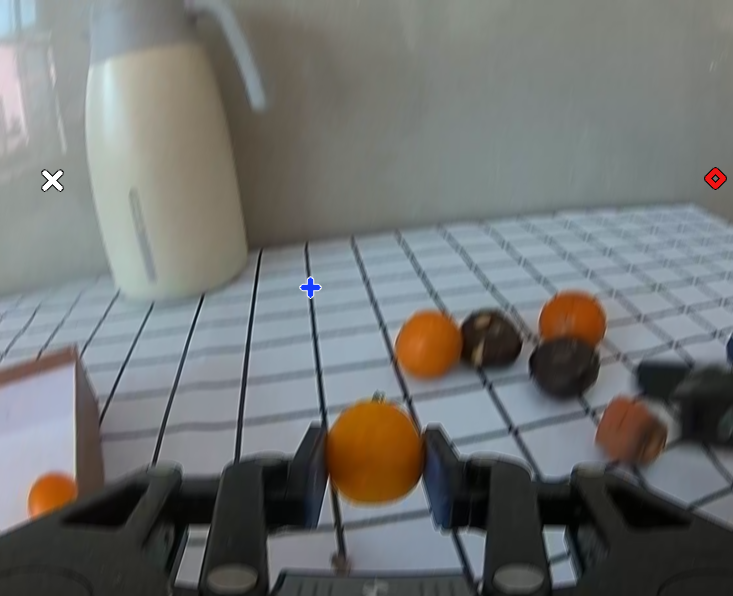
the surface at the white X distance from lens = 44.4 cm
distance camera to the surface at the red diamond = 55.5 cm
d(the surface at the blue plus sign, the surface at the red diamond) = 59.2 cm
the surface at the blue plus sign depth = 40.9 cm
